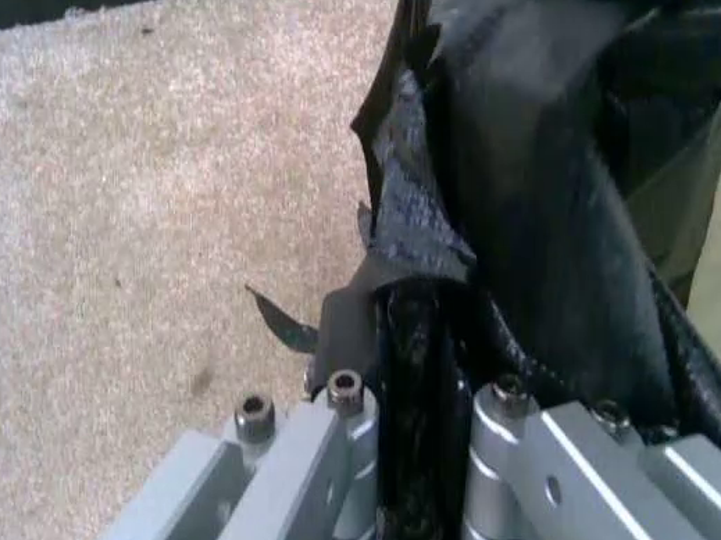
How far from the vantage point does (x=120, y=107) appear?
0.43 meters

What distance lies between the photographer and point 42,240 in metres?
0.39

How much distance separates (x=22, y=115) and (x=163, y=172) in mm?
146

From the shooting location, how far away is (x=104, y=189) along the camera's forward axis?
408mm

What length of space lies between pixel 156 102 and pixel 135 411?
0.22 meters

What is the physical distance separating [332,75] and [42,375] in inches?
12.67

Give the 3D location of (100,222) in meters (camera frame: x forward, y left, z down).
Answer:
(0.398, 0.230, -0.031)

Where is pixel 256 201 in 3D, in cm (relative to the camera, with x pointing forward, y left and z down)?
(40.8, 9.4, -4.6)

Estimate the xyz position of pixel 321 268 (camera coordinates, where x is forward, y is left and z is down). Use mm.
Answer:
(389, 34, -1)

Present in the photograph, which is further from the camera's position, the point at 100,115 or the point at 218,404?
the point at 100,115

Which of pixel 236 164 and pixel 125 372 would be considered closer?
pixel 125 372

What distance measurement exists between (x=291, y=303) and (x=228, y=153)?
12.8 cm

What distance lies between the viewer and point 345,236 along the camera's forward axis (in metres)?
0.40

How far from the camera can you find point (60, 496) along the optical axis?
0.33 m

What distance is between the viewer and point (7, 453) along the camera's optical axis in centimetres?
33.9

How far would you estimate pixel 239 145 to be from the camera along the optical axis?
425 millimetres

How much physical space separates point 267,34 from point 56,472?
0.35 meters

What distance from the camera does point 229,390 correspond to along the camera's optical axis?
357 millimetres

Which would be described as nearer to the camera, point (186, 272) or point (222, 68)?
point (186, 272)

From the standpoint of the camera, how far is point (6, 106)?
0.43m

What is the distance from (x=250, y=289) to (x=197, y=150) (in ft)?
0.39
